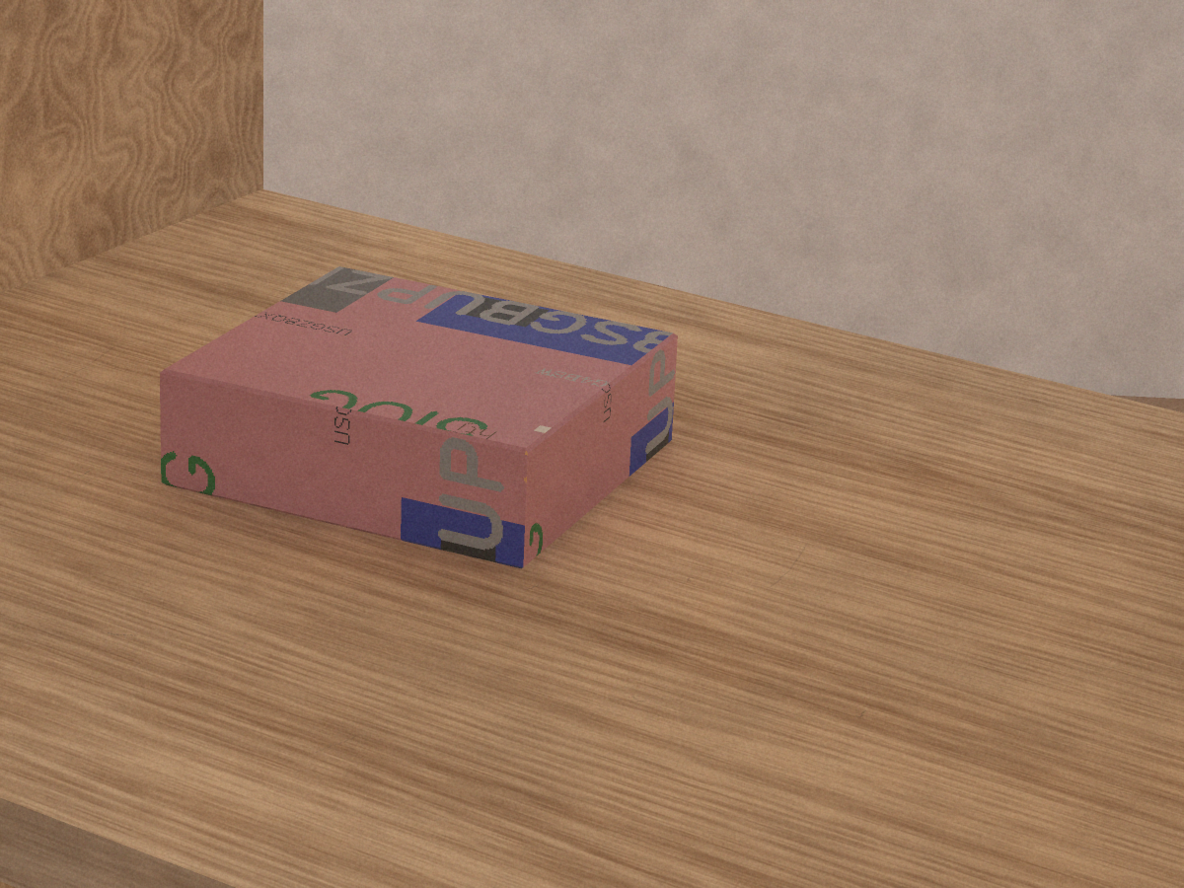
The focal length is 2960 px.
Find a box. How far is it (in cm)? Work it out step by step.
Pixel: (419, 413)
Endpoints: (170, 365), (646, 460)
Apparent span = sqrt((646 - 170)^2 + (460 - 365)^2) = 485 px
Physical span: about 10.7 cm
Depth = focal length * physical span / apparent span = 2960 * 10.7 / 485 = 65.3 cm
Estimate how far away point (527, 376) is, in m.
0.636
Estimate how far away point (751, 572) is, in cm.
61.3
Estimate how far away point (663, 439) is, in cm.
67.0
